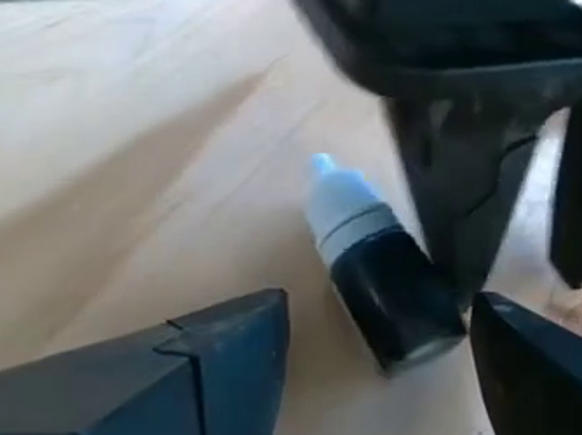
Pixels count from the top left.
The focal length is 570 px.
How far does the hand have to reach forward to get level with the white cap at 351,214, in inches?
0.3 inches.
How far away from the viewer does the bottle at 389,284 sit, in inches?
4.0 inches, roughly.
Give the lateral move that would center the gripper on the white cap at 351,214. Answer in inches.
0.3 inches to the left, more or less.
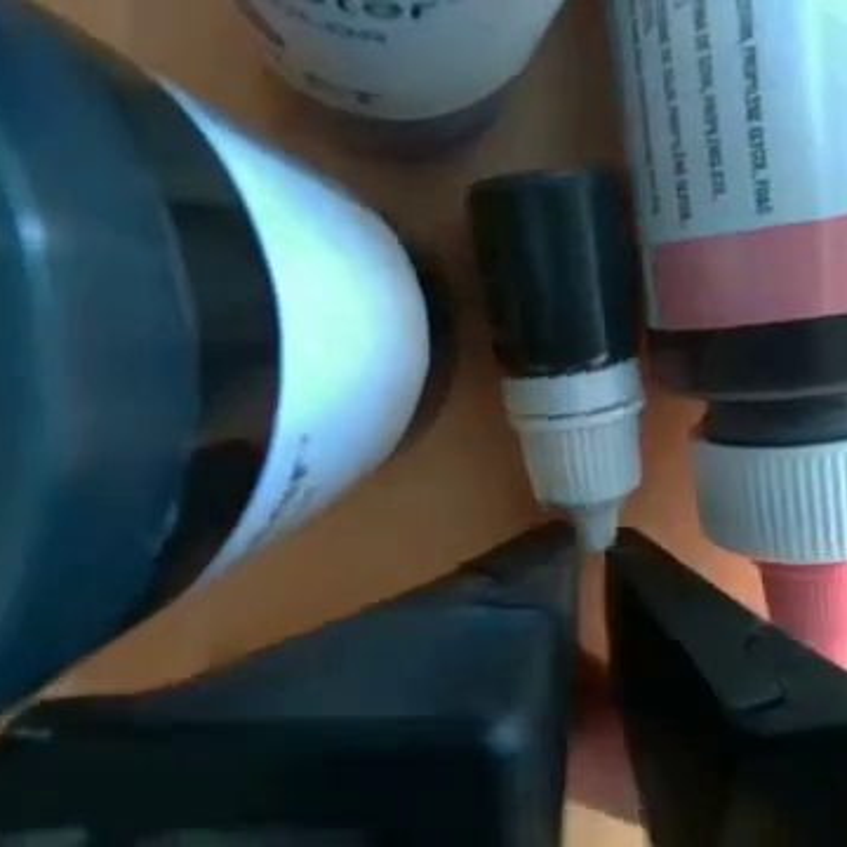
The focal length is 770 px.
How far away from the viewer does the bottle at 779,90 sit, in inches?
3.0 inches, roughly.
Give the lateral move that would center the gripper on the bottle at 779,90. Answer in inches.
0.6 inches to the right, more or less.
